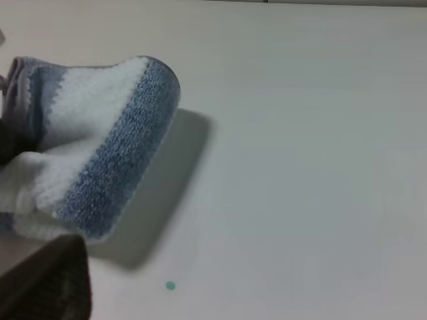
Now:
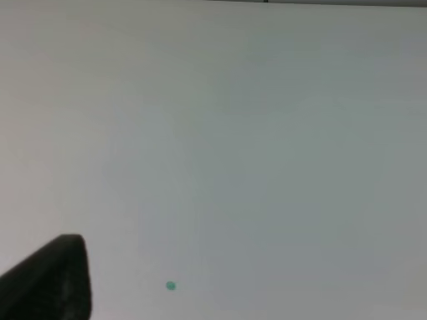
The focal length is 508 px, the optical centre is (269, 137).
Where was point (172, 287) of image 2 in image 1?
[172, 287]
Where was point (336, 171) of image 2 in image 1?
[336, 170]
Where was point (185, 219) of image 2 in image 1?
[185, 219]
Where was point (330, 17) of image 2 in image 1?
[330, 16]
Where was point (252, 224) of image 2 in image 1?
[252, 223]
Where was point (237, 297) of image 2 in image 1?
[236, 297]
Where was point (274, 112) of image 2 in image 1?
[274, 112]
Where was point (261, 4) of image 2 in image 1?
[261, 4]
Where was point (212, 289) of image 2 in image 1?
[211, 289]
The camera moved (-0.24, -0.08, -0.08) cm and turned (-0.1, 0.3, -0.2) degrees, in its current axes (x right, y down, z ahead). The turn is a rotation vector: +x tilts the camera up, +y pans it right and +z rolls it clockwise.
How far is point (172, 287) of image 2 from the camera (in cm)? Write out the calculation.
In image 1: (172, 287)
Lens distortion: small
Corrected for the turn = (172, 287) rotated by (0.1, -0.3, 0.2) degrees = (169, 286)
Disparity in x = 169 - 172 = -3 px, too small to triangulate
Depth by eye ≈ 40.2 cm
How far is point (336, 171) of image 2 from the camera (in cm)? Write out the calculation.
In image 1: (336, 170)
Lens distortion: small
Corrected for the turn = (336, 170) rotated by (0.1, -0.3, 0.2) degrees = (333, 169)
Disparity in x = 333 - 336 = -3 px, too small to triangulate
Depth by eye ≈ 47.6 cm
